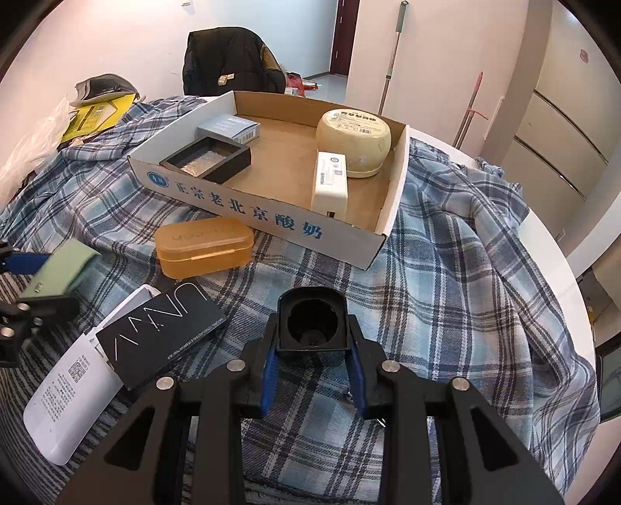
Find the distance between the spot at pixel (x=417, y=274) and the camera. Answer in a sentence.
It's about 6.5 in away.
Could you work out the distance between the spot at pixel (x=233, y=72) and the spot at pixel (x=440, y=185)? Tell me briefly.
Roughly 54.0 in.
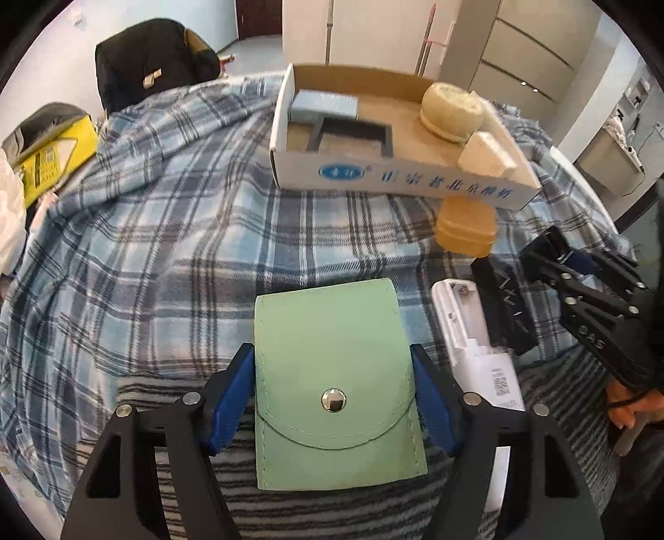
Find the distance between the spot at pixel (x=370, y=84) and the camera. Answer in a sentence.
It's about 9.7 in away.
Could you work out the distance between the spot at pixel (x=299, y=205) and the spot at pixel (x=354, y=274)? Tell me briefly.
Roughly 2.9 in.
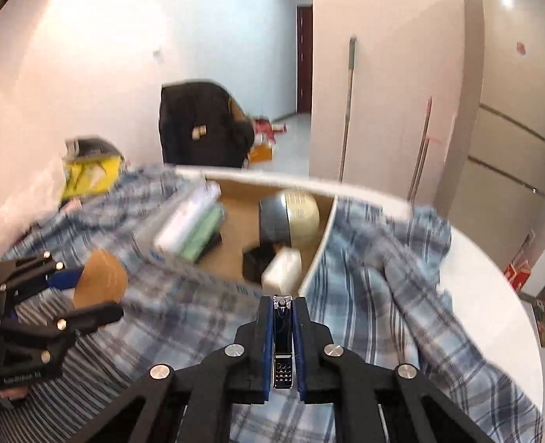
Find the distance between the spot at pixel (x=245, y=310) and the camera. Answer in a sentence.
It's about 9.9 in away.
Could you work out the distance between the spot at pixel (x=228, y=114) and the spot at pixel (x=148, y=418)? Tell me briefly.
Roughly 61.2 in.
